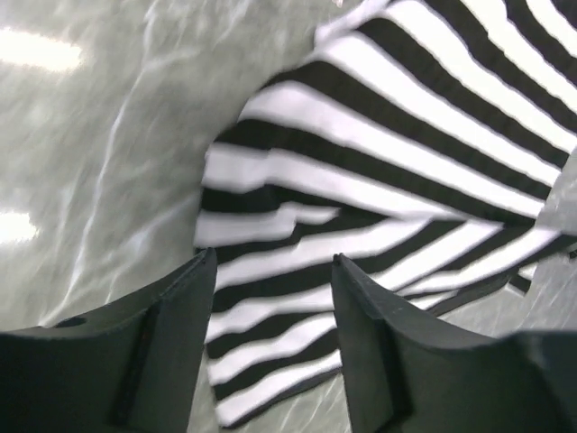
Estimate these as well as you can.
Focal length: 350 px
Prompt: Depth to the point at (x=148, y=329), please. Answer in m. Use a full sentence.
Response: Looking through the camera, the point at (x=148, y=329) is about 0.076m away.

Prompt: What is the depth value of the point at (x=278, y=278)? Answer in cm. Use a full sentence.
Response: Looking through the camera, the point at (x=278, y=278) is about 25.2cm away.

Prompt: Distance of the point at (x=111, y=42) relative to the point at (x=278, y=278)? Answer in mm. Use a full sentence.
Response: The distance from the point at (x=278, y=278) to the point at (x=111, y=42) is 171mm.

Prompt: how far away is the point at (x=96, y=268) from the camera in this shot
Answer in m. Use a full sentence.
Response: Measured from the camera, the point at (x=96, y=268) is 0.193m away.

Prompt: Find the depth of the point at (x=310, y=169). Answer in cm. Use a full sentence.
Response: The distance between the lens and the point at (x=310, y=169) is 23.6cm.

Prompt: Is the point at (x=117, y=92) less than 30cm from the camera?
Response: Yes

